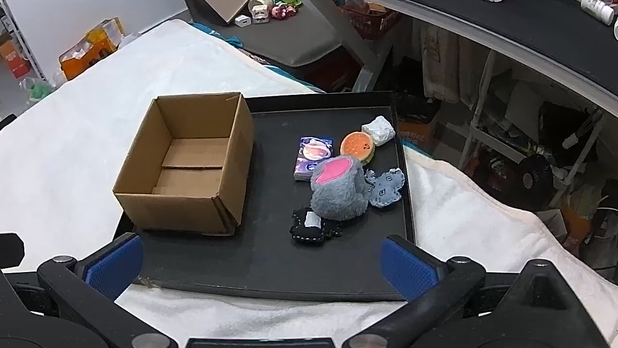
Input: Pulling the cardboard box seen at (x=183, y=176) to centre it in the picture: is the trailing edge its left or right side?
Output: left
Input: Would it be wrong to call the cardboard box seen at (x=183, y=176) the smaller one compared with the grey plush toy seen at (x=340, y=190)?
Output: yes
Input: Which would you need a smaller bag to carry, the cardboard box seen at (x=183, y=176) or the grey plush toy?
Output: the grey plush toy
